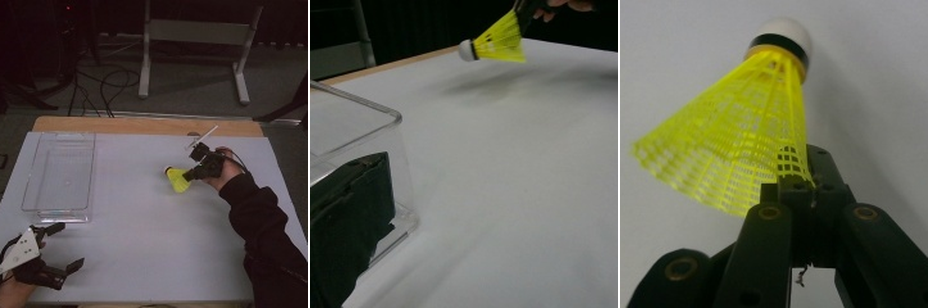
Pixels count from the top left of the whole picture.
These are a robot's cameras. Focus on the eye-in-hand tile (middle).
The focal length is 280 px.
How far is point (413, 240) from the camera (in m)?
0.177
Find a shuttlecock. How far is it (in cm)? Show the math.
Pixel: (494, 43)
Opposite edges: (460, 46), (520, 35)
Span in the image = sqrt((520 - 460)^2 + (46 - 35)^2) = 61 px
Real span: about 7.8 cm
Depth = focal length * real span / span in the image = 280 * 7.8 / 61 = 35.8 cm
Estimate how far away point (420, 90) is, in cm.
39.4
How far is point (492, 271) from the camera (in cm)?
16.0
